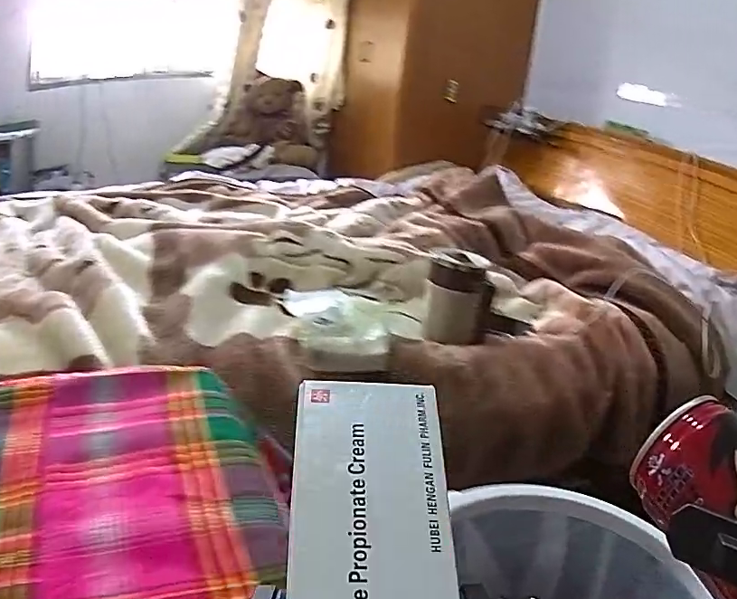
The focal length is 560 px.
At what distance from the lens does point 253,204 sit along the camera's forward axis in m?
1.420

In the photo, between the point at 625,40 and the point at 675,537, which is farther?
the point at 625,40

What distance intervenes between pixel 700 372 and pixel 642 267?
0.239m

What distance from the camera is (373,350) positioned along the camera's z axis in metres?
0.649

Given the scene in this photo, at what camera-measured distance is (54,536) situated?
0.886ft

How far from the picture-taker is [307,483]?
11.7cm

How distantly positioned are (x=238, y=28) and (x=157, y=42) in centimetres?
39.0

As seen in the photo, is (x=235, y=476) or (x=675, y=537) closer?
(x=675, y=537)

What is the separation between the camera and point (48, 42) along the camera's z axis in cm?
211.8

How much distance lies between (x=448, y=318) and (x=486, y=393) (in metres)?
0.129

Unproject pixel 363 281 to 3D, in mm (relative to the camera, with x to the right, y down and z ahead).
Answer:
(-7, -29, 897)

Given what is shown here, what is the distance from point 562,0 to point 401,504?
7.713 feet

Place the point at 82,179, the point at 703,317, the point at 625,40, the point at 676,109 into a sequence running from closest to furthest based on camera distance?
the point at 703,317 < the point at 676,109 < the point at 625,40 < the point at 82,179

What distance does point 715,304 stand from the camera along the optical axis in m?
0.901

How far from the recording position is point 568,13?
1910 millimetres

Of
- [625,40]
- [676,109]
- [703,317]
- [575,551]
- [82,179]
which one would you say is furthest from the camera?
[82,179]

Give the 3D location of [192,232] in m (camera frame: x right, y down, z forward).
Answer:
(-0.300, -0.128, 0.934)

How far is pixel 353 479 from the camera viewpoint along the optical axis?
0.119 metres

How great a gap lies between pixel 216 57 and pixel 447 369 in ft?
7.739

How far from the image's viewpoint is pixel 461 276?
75.8 centimetres

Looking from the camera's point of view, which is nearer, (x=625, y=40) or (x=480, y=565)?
(x=480, y=565)

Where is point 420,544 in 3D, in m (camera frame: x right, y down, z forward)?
(0.011, 0.050, 0.107)

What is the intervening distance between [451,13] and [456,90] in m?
0.328
